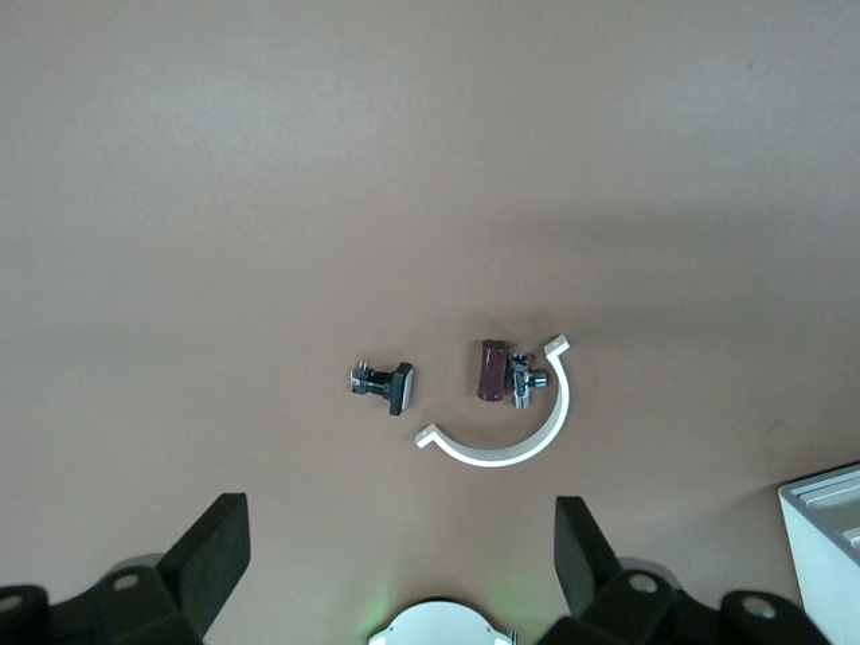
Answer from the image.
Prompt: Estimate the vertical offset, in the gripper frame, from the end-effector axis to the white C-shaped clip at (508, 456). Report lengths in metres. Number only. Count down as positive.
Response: +0.119

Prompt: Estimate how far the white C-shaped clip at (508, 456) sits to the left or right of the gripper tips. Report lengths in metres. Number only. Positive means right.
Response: +0.093

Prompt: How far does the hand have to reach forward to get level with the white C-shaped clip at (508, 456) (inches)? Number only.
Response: 16.3

